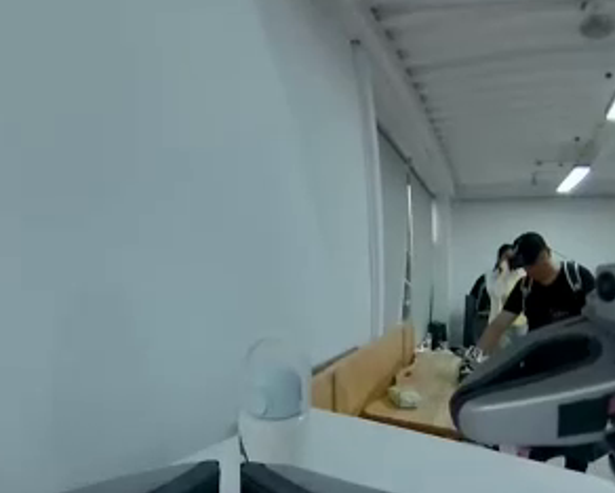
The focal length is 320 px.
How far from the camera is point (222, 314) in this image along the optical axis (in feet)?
2.313

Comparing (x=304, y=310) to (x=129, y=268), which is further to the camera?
(x=304, y=310)

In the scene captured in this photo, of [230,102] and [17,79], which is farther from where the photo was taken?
[230,102]

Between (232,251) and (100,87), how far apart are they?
453mm

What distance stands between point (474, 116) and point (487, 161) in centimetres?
140.6

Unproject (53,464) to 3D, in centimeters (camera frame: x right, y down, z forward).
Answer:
(-38.8, 33.5, 31.6)

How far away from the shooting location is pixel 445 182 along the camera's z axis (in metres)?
4.695

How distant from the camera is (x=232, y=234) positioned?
2.505 ft

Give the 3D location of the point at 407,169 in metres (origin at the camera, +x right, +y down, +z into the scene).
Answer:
(1.092, -0.844, 3.563)

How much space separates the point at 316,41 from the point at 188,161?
41.49 inches

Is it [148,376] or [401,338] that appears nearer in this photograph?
[148,376]

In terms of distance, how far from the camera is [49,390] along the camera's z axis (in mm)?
345

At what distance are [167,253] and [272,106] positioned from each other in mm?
617

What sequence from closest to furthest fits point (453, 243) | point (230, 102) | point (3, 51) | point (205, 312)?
1. point (3, 51)
2. point (205, 312)
3. point (230, 102)
4. point (453, 243)

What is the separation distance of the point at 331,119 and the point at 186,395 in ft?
4.012

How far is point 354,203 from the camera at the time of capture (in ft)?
5.047

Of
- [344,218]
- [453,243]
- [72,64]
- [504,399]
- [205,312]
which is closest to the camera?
[504,399]

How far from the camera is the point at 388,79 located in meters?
2.194

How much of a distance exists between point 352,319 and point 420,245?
9.566 feet

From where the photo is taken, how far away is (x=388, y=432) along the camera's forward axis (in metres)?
0.515

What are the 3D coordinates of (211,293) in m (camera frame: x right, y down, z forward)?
(-0.212, 0.103, 0.681)

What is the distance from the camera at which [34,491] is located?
0.901 feet

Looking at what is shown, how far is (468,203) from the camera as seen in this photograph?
5378 millimetres
